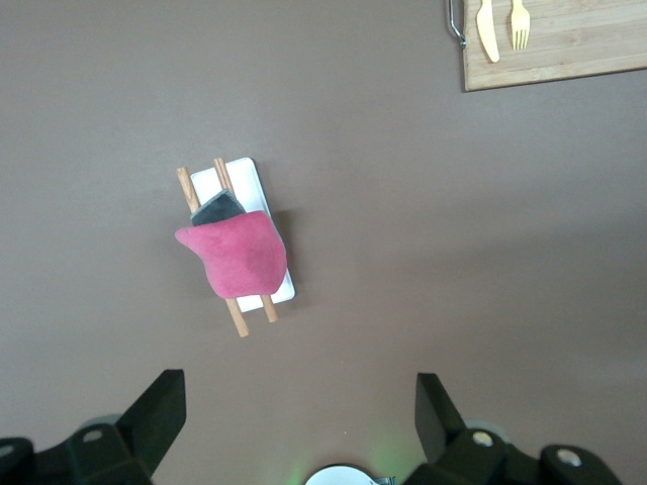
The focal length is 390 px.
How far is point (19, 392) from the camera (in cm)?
70.3
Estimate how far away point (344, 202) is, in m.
0.632
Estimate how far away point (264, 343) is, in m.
0.678
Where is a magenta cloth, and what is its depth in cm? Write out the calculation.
Position in the image: (241, 250)
Endpoints: (224, 220), (242, 295)
Span in the image = sqrt((242 - 224)^2 + (295 - 220)^2) = 77 px
Physical span ≈ 9.6 cm
Distance from the camera = focal length * physical span / span in the image = 390 * 9.6 / 77 = 48.6 cm
